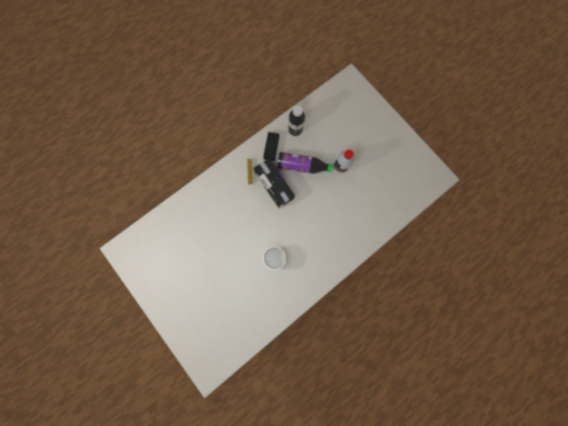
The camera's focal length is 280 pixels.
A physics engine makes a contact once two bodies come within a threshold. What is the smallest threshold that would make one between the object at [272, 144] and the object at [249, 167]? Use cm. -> 4.2
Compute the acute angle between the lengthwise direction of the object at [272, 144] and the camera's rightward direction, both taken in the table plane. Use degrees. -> 80
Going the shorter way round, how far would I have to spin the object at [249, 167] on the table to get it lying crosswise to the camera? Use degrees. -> 86
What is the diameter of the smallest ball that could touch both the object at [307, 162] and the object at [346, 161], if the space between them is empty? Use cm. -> 1.2
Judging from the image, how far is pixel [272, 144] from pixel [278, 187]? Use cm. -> 17.0
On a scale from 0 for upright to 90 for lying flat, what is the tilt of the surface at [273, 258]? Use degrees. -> 90
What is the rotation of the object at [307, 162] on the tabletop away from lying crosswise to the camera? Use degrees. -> 9
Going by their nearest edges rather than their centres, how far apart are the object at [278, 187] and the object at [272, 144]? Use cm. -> 1.0
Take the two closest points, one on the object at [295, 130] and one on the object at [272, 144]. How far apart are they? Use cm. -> 3.7
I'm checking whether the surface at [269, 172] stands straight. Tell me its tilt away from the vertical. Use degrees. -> 90
